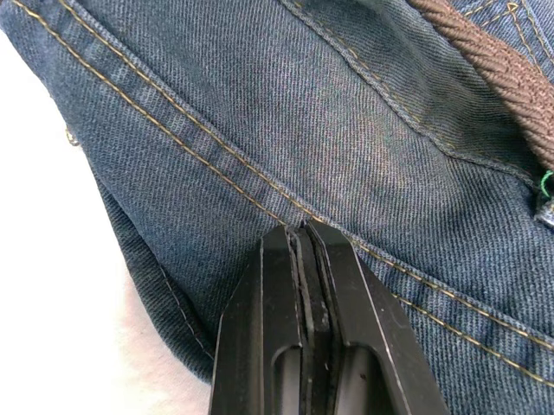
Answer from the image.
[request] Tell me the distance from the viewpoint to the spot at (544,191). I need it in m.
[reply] Estimated at 0.096 m.
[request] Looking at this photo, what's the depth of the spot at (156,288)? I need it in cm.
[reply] Depth: 9.0 cm.
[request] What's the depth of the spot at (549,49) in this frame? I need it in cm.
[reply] 10.8 cm.
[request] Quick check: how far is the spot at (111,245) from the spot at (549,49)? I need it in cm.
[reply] Estimated: 15.2 cm.
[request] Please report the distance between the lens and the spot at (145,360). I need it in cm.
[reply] Somewhere near 9.5 cm.
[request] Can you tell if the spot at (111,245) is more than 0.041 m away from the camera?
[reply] Yes
